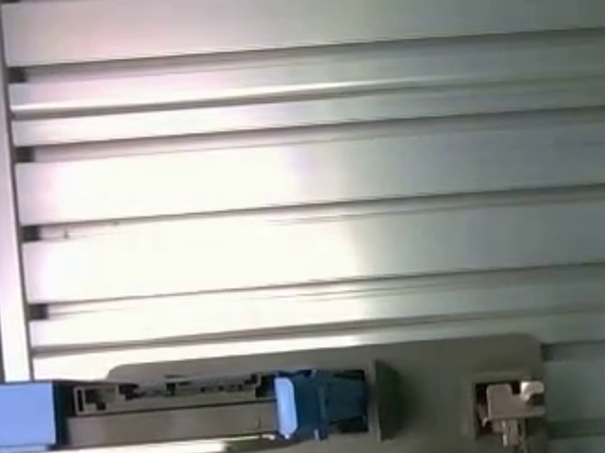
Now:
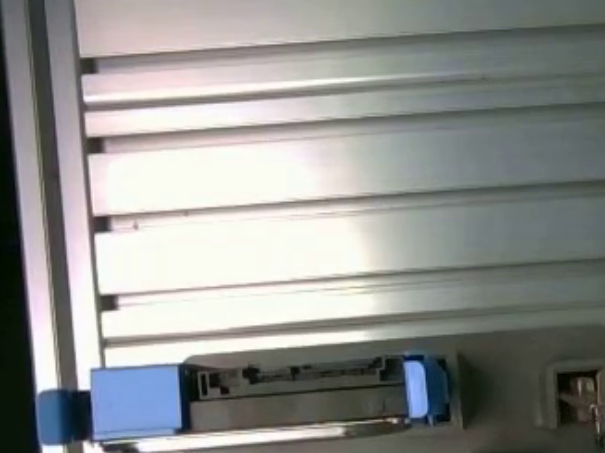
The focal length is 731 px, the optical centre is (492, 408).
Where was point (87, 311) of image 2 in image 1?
[15, 320]
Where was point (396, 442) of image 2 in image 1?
[319, 452]
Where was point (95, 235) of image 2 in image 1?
[23, 244]
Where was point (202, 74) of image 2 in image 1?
[130, 84]
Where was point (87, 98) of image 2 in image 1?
[15, 108]
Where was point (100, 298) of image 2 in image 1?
[29, 307]
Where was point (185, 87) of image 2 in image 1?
[113, 97]
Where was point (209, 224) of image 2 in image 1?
[138, 234]
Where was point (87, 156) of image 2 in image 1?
[15, 165]
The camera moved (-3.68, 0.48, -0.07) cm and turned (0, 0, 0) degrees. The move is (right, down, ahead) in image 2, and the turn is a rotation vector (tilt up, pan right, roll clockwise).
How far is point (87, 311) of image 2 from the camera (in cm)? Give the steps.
In image 1: (15, 320)
Lens distortion: too large to triangulate
Depth by eye ≈ 36.7 cm
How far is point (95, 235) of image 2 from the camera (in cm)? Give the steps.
In image 1: (23, 244)
Lens distortion: small
Corrected for the turn = (23, 244) rotated by (0, 0, 0) degrees = (23, 244)
Shift in x = 23 - 95 = -72 px
Pixels from centre = 23 - 492 = -469 px
Depth = (focal length × move right - pixels from centre × move ahead) / shift = (731 × (-3.68) - (-469) × (-0.07)) / (-72) = (-2690.08 - 32.83) / (-72) = -2722.91 / (-72) = 37.8 cm
